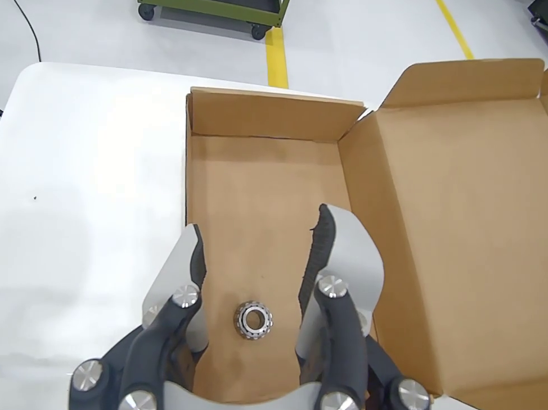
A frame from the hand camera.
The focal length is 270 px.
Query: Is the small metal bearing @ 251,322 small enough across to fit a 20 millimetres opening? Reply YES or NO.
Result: NO.
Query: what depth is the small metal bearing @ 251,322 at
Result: 273 millimetres.
